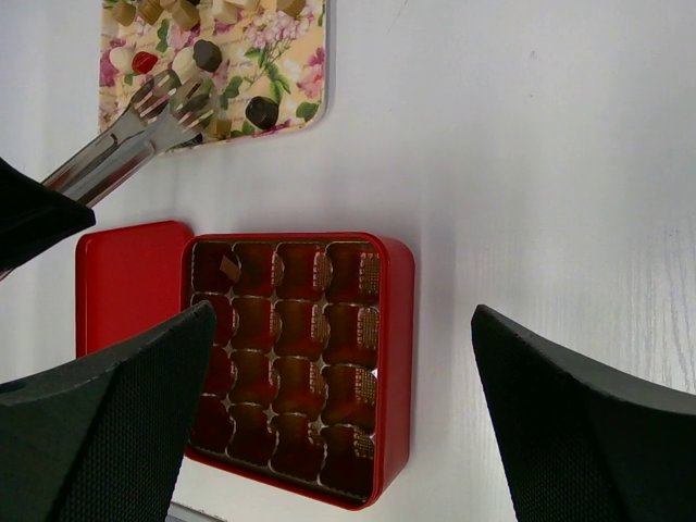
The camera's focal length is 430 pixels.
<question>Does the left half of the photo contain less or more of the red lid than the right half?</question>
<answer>more</answer>
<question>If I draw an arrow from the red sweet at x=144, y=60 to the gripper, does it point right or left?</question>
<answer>right</answer>
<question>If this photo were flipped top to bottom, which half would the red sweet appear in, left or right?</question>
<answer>left</answer>
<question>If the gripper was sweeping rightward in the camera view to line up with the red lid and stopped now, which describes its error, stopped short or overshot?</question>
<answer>overshot</answer>
